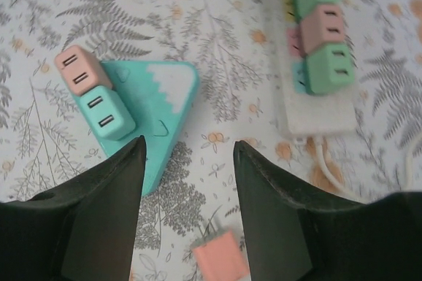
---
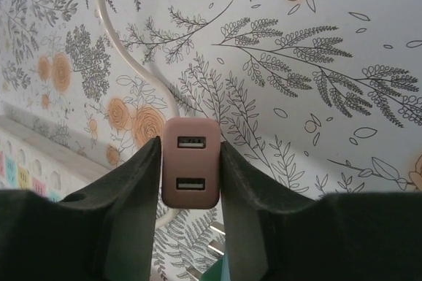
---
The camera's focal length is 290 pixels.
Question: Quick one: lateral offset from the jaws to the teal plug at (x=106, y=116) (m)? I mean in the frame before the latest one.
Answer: Left 0.067 meters

